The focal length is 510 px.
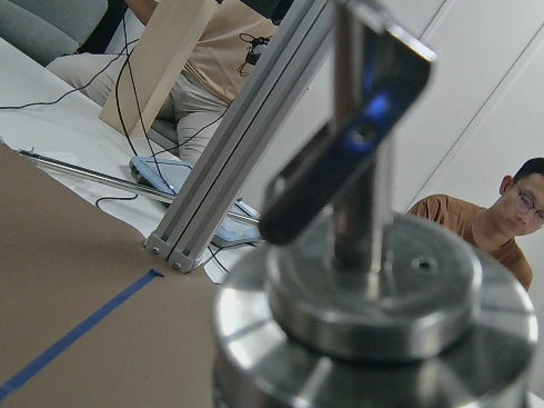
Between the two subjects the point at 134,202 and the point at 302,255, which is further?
the point at 134,202

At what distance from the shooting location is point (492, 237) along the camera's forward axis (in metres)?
1.592

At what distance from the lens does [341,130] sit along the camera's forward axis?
138 mm

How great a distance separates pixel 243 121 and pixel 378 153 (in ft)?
1.522

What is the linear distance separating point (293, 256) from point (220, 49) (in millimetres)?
1506

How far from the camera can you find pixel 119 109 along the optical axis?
1300mm

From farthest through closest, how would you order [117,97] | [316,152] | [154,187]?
[117,97], [154,187], [316,152]

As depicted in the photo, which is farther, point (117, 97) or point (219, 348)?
point (117, 97)

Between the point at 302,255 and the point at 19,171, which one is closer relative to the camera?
the point at 302,255

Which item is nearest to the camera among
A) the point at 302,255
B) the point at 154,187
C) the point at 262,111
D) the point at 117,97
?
the point at 302,255

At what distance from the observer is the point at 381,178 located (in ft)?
0.476

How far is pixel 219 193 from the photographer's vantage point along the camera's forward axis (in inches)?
24.27

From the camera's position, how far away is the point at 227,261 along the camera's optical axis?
1.008 m

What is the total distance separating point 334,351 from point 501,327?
0.051 meters

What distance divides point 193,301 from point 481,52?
214.4 cm

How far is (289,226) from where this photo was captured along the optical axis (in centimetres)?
14.6

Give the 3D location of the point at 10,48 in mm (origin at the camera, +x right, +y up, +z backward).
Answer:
(-690, 412, -1401)

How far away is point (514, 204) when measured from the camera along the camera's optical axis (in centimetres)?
152.9

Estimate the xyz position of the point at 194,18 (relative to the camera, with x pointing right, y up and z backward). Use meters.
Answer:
(-0.184, 0.443, -1.240)

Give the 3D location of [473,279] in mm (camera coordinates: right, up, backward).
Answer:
(58, -22, -146)

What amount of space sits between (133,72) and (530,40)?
72.13 inches

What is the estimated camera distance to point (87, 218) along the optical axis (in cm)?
64.9

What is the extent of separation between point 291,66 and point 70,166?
51.6 centimetres
